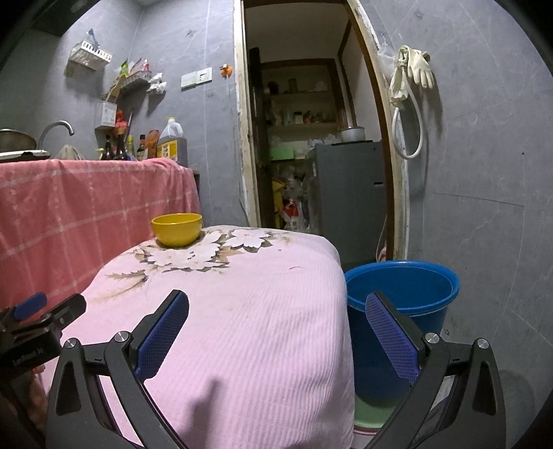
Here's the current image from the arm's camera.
Would you say point (295, 249) is behind the loose pink cloth at (242, 328), depth-wise, from the camera's view?
a: No
b: Yes
b
Estimate depth: the blue bucket at (408, 297).
a: 23 centimeters
b: 6 centimeters
c: 45 centimeters
d: 12 centimeters
c
Quick one: depth of point (305, 150)?
a: 209 centimeters
b: 454 centimeters
c: 96 centimeters
a
the depth at point (377, 247)?
a: 65 centimeters
b: 126 centimeters
b
depth from camera for point (407, 116)
a: 44 centimeters
b: 75 centimeters
b
Figure out the depth difference between point (364, 222) and the closer point (215, 288)
a: 184 centimeters
b: 99 centimeters
b
Depth reading at point (176, 158)?
a: 75 centimeters
b: 275 centimeters
c: 144 centimeters
a
